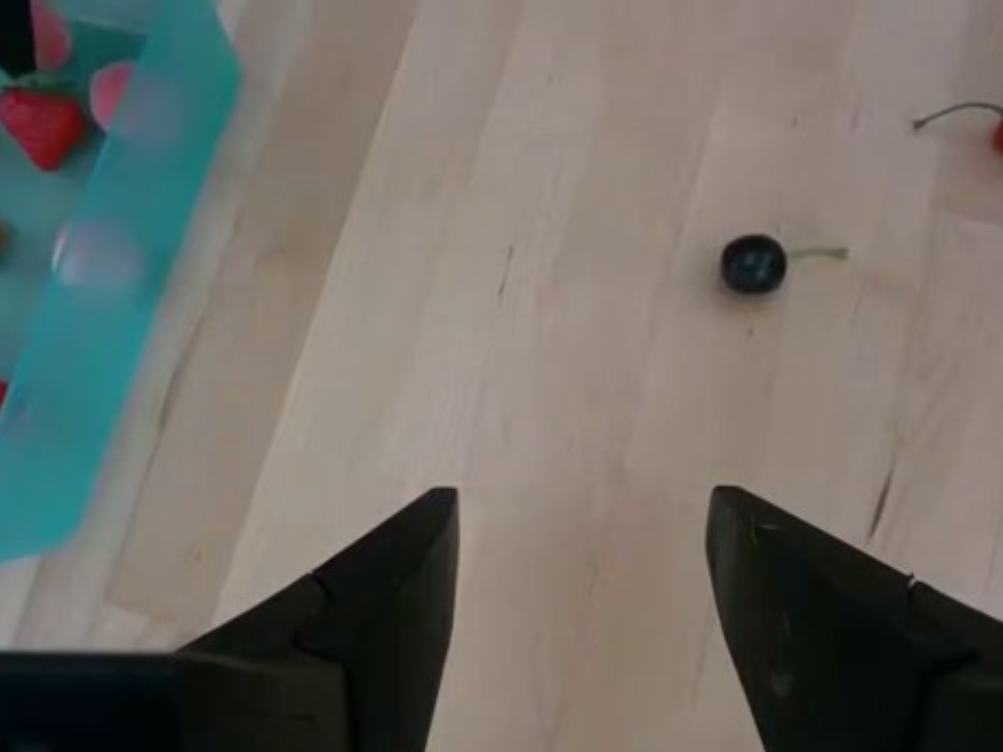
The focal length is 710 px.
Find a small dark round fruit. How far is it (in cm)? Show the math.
Pixel: (753, 253)
Edge pixels: (722, 264), (786, 264)
Apparent size = 786 − 722 = 64 px
Real size ≈ 2.4 cm
Distance = focal length × real size / apparent size = 710 × 2.4 / 64 = 26.6 cm
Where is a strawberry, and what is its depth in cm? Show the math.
Pixel: (42, 116)
Edge pixels: (18, 140), (64, 94)
Apparent size = √((64 − 18)² + (140 − 94)²) = 65 px
Real size ≈ 2.8 cm
Distance = focal length × real size / apparent size = 710 × 2.8 / 65 = 30.6 cm
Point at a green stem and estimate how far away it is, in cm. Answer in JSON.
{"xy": [971, 105], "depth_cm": 29.2}
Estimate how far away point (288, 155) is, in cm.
31.1
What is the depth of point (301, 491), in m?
0.286
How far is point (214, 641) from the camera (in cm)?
6.2
